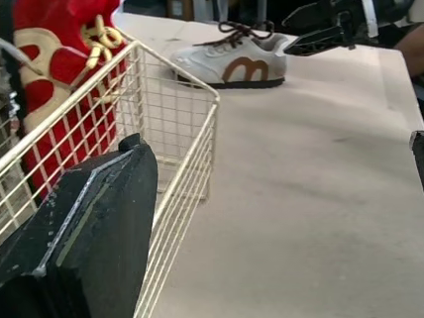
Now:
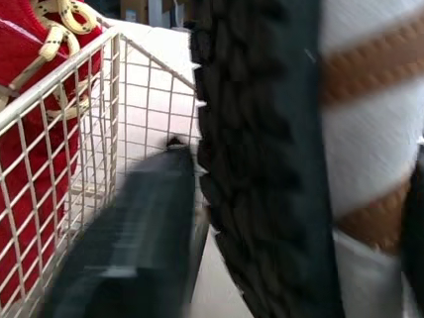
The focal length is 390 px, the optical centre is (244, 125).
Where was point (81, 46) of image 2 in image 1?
[112, 56]
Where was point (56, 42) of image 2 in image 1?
[96, 56]
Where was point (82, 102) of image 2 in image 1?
[114, 92]
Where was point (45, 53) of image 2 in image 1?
[89, 64]
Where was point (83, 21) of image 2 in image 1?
[113, 39]
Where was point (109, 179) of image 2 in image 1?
hidden
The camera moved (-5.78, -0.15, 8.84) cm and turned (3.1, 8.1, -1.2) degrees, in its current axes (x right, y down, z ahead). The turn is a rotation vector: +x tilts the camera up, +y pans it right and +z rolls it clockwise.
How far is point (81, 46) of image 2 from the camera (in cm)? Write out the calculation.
Same point in image 1: (112, 56)
Lens distortion: small
With the camera's turn undone = (112, 56) rotated by (-3.1, -8.1, 1.2) degrees = (50, 71)
Parallax in x = 50 − 81 = -31 px
Pixels from centre = 50 − 244 = -194 px
Depth = (focal length × move right − pixels from centre × move ahead) / parallax = (390 × (-5.78) − (-194) × 8.84) / (-31) = (-2254.2 − (-1714.96)) / (-31) = -539.24 / (-31) = 17.4 cm
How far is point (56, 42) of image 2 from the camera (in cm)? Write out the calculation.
Same point in image 1: (96, 56)
Lens distortion: small
With the camera's turn undone = (96, 56) rotated by (-3.1, -8.1, 1.2) degrees = (32, 70)
Parallax in y = 70 − 42 = 28 px
Pixels from centre = 70 − 125 = -55 px
Depth = (focal length × move down − pixels from centre × move ahead) / parallax = (390 × (-0.15) − (-55) × 8.84) / 28 = (-58.5 − (-486.2)) / 28 = 427.7 / 28 = 15.3 cm
